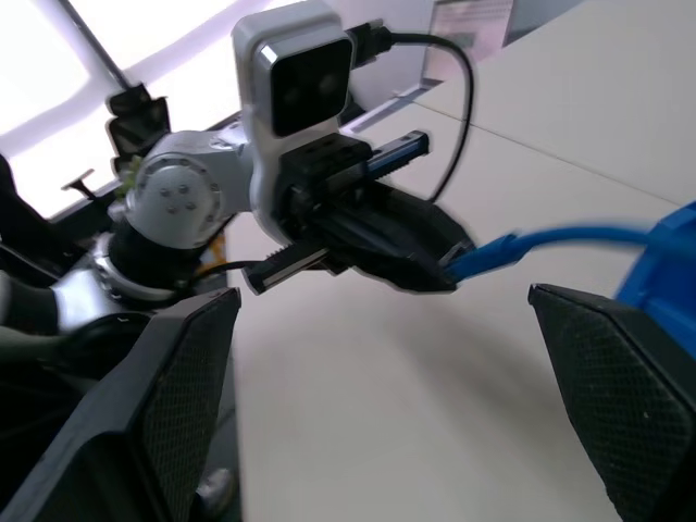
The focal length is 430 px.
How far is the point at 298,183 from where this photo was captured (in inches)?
7.89

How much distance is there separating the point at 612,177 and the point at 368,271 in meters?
0.330

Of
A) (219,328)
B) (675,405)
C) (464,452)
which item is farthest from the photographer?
(464,452)

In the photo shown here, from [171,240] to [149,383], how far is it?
0.231 metres

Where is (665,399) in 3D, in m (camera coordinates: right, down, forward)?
(0.047, 0.020, 0.061)

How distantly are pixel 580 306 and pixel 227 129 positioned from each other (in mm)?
236

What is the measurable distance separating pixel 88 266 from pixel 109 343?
0.196 ft

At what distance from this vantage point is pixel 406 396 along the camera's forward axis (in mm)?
301

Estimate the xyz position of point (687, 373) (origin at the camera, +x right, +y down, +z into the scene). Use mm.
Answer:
(52, 17, 64)

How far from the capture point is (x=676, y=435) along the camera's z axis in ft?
0.199

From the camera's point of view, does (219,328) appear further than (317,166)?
No

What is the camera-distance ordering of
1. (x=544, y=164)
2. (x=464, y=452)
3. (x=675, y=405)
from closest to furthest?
(x=675, y=405) < (x=464, y=452) < (x=544, y=164)

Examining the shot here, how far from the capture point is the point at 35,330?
0.949ft

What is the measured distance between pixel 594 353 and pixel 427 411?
0.226 m

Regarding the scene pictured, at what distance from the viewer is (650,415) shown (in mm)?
64

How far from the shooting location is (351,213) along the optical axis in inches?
7.50

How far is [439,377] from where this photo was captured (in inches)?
11.81

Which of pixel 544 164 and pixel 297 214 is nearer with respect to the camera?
pixel 297 214

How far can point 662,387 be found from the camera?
6.2 centimetres

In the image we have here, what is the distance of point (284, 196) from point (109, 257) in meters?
0.154

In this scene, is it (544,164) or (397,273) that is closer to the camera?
(397,273)

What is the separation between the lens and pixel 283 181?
21.3cm

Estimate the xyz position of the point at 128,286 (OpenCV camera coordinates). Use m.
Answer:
(-0.146, 0.018, 0.292)
